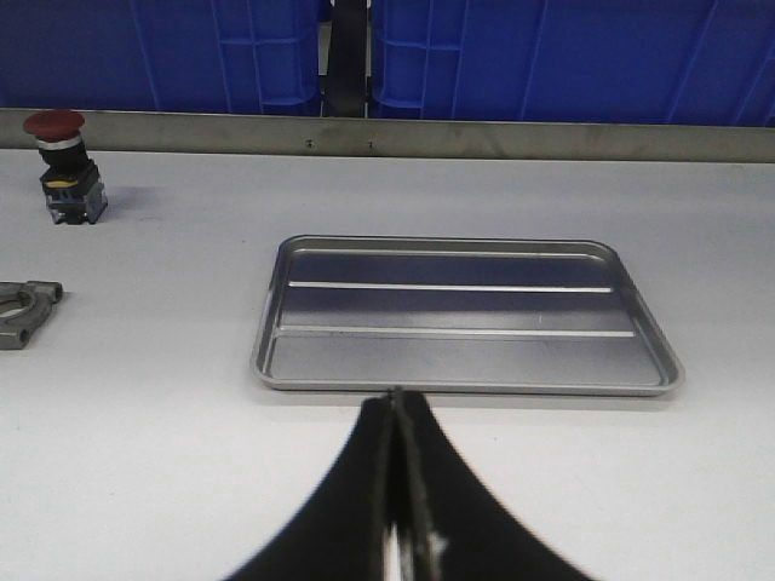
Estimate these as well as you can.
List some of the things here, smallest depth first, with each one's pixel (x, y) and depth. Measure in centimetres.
- silver metal tray: [342, 314]; 37.2 cm
- blue plastic bin: [214, 56]; 51.6 cm
- blue plastic bin: [693, 62]; 52.0 cm

